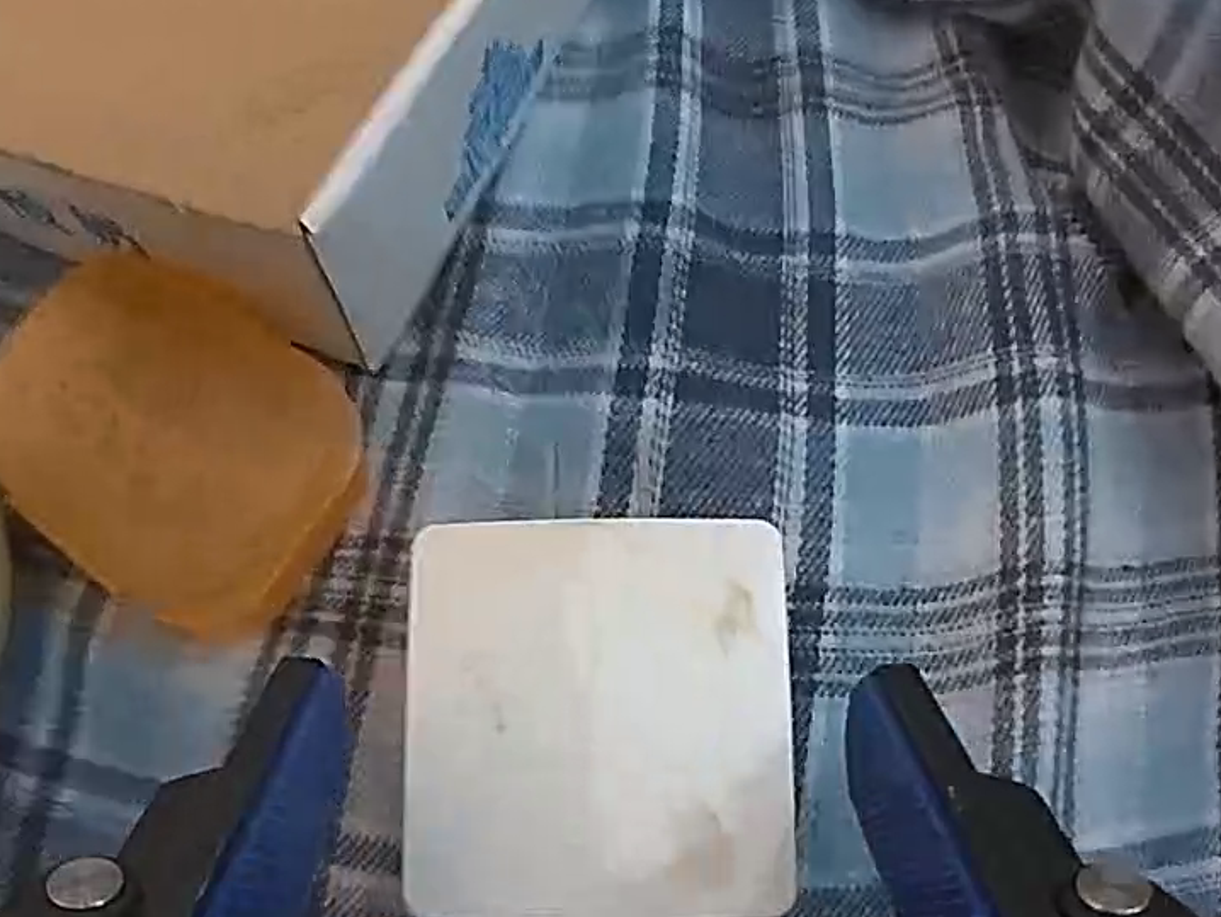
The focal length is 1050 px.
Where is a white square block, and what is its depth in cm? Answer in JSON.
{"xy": [594, 737], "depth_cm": 11.5}
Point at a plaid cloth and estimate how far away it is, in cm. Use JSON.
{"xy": [953, 199], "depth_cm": 17.0}
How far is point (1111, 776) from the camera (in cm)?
12.6
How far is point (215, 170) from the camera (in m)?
0.181
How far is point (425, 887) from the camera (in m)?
0.110
